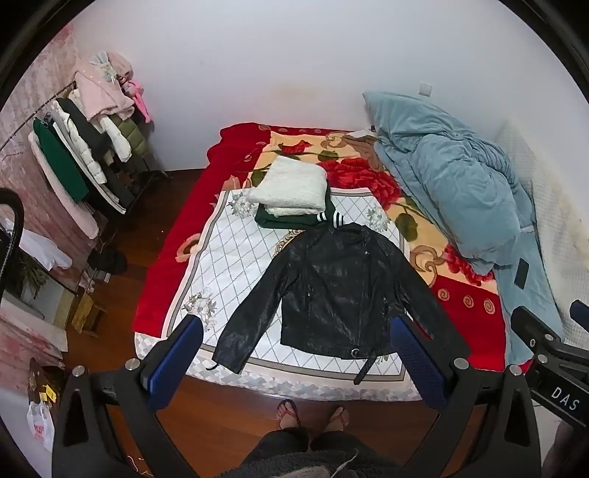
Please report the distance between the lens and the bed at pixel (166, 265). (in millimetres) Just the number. 1003
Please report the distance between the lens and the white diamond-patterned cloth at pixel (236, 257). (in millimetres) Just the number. 1027
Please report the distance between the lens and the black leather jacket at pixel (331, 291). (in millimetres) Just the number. 899
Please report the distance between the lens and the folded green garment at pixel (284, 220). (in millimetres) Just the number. 1082
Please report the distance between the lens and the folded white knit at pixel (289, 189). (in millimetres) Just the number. 998
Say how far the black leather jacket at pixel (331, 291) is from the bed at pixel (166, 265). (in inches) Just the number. 31.7
